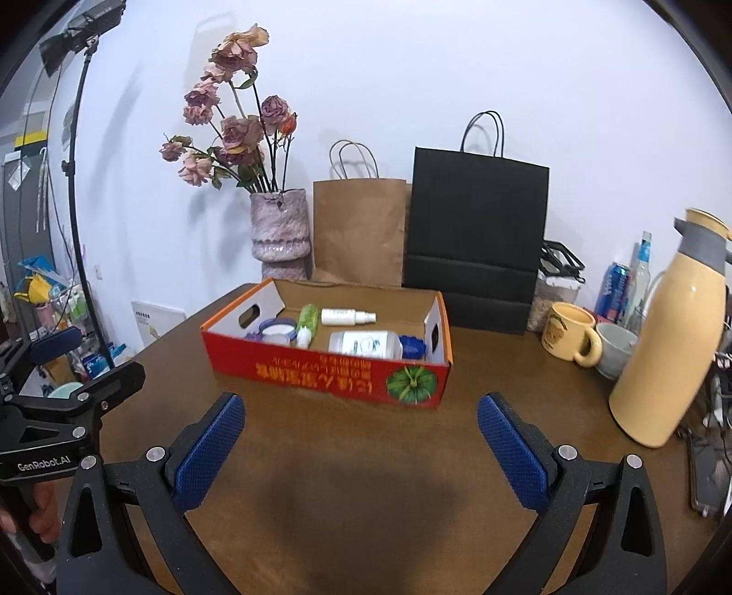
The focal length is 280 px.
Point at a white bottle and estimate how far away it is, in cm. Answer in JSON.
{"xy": [331, 316], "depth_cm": 48.2}
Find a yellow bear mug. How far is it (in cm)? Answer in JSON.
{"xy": [567, 335], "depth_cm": 38.3}
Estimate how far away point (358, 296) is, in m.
0.510
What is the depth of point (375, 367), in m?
0.299
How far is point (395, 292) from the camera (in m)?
0.490
